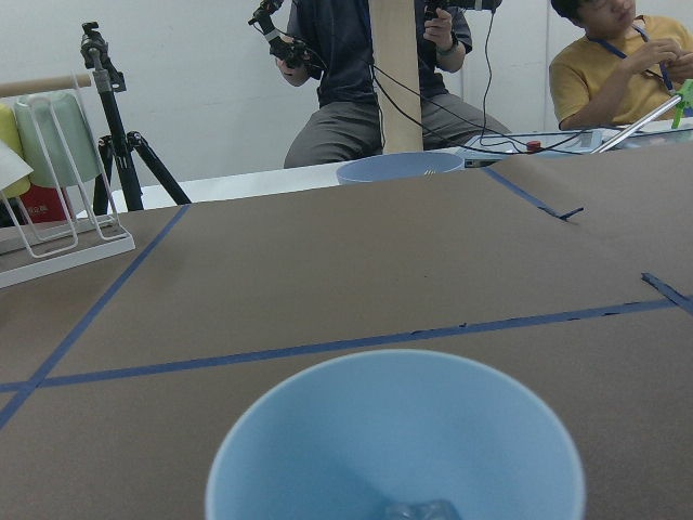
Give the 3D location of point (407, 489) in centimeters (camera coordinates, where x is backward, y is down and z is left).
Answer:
(-15.0, 6.7, -1.8)

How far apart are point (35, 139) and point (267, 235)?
242 mm

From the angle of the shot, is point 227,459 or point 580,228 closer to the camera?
point 227,459

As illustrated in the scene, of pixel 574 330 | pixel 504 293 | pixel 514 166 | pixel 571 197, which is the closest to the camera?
pixel 574 330

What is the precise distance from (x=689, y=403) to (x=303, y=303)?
23.5 cm

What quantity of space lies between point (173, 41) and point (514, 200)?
2.159 metres

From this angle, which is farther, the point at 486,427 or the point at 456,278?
the point at 456,278

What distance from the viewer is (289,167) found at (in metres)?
1.394

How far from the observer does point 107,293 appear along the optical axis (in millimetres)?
425

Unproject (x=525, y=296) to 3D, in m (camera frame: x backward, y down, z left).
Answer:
(-0.338, 0.022, -0.120)

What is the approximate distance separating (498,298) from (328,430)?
0.226 m

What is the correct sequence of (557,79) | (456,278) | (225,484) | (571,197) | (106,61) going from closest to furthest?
(225,484), (456,278), (571,197), (106,61), (557,79)

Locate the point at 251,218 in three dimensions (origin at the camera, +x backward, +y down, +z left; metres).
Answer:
(-0.581, -0.051, 0.110)

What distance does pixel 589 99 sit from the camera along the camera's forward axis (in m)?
1.620

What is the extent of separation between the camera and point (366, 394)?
0.142m

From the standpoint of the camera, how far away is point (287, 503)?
0.132 metres

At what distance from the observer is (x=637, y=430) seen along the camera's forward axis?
0.709 feet

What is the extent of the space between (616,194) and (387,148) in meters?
0.792

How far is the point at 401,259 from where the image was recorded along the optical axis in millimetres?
420

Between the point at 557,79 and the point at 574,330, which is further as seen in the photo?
the point at 557,79

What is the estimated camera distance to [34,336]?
14.41 inches

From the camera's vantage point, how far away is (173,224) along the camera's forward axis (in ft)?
1.948

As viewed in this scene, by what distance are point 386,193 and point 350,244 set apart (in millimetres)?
171
